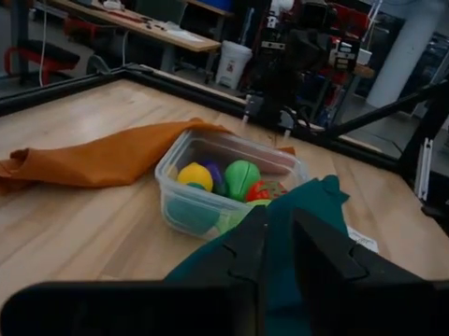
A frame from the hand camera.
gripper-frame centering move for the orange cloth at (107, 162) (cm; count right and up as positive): -19.3, -6.4
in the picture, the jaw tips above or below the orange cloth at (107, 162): below
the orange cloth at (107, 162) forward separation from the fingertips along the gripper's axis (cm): 26.2
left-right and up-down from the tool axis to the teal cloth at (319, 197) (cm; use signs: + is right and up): 6.5, -9.0
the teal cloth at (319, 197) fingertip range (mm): 242
